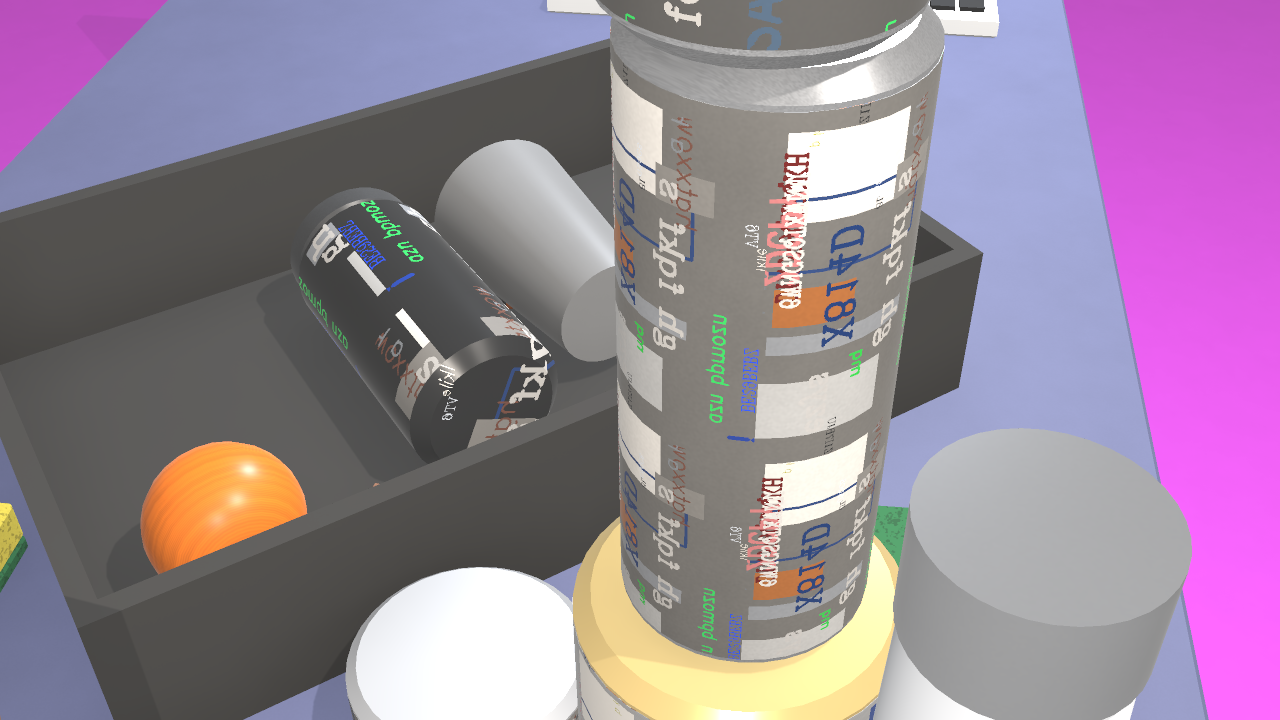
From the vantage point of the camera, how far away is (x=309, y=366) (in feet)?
2.111

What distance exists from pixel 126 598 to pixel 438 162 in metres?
0.336

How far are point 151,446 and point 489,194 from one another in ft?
0.613

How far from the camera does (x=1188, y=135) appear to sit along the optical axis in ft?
7.761

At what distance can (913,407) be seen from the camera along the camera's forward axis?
622 millimetres

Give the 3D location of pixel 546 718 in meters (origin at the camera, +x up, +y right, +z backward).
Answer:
(-0.117, -0.031, -0.451)

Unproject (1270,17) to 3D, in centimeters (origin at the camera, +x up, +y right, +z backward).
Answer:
(67.6, 124.4, -272.1)

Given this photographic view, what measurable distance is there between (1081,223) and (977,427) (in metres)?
0.184

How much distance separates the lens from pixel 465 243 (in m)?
0.644

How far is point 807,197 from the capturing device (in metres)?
0.209

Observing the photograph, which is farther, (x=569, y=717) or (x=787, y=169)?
(x=569, y=717)

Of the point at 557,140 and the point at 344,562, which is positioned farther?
the point at 557,140

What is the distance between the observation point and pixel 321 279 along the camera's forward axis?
0.611 m

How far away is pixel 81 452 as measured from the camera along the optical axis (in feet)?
1.963

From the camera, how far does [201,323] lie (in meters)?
0.669

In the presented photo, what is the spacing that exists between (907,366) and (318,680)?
0.278 meters

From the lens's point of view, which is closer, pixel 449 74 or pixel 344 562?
pixel 344 562
